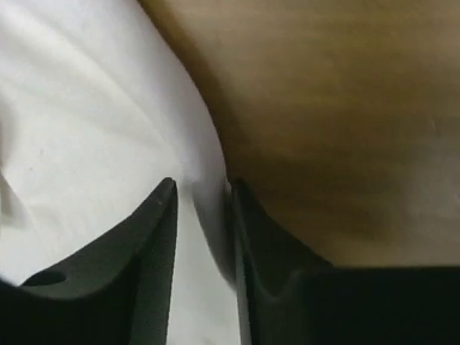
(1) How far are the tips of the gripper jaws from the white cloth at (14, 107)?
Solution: 2.9 in
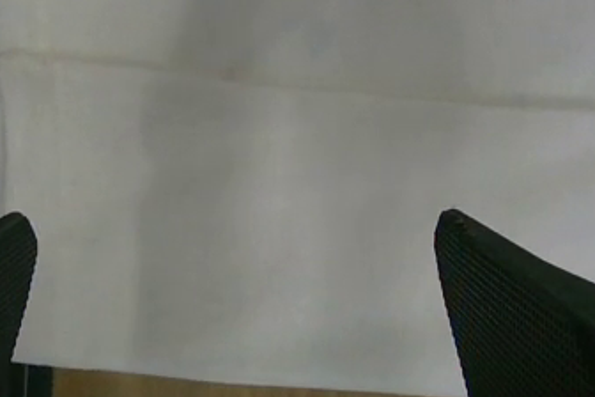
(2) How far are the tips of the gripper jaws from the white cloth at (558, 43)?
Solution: 4.4 in
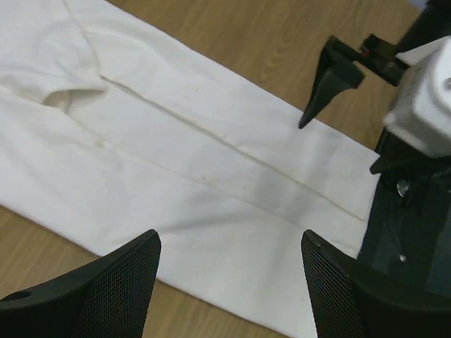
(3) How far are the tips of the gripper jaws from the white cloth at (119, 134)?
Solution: 10.0 in
